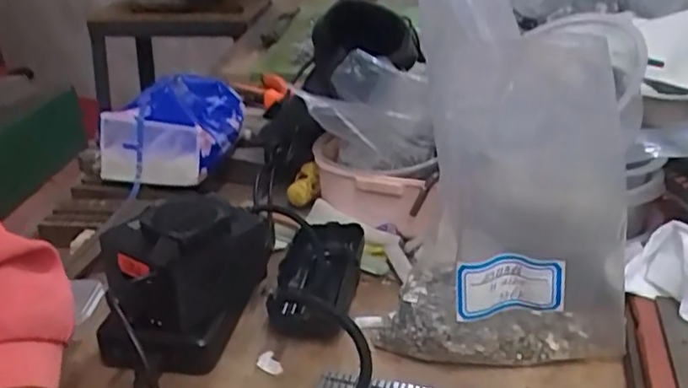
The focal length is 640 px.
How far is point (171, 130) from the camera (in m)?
0.537
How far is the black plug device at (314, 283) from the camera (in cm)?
45.2
